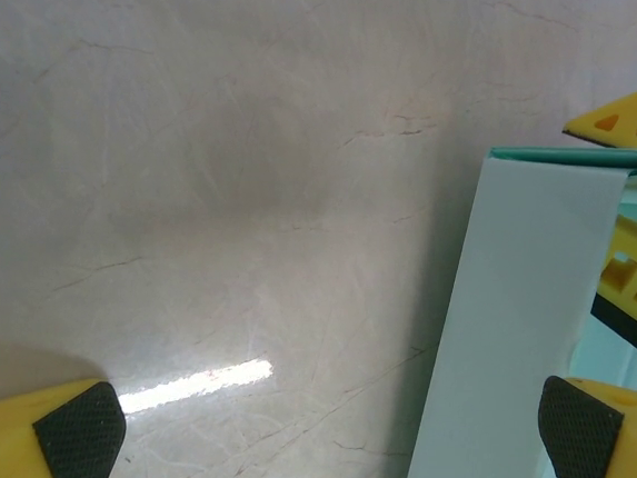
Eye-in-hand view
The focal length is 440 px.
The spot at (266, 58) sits 10.0 centimetres from the camera.
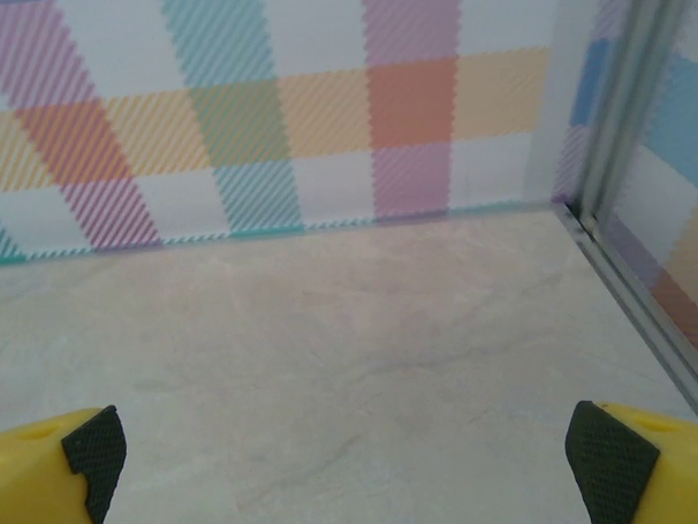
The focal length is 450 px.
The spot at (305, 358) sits 38.7 centimetres from the camera.
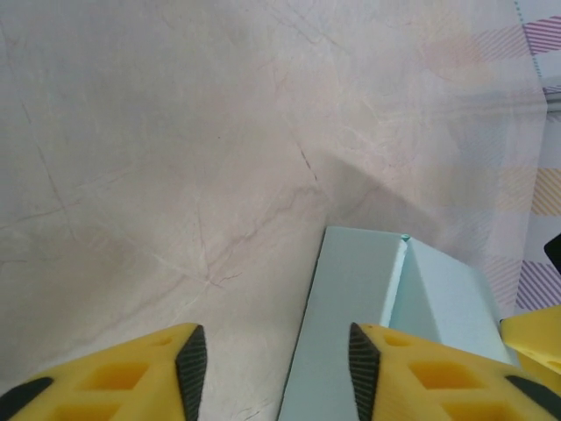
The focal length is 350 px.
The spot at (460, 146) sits 30.2 centimetres from the camera.
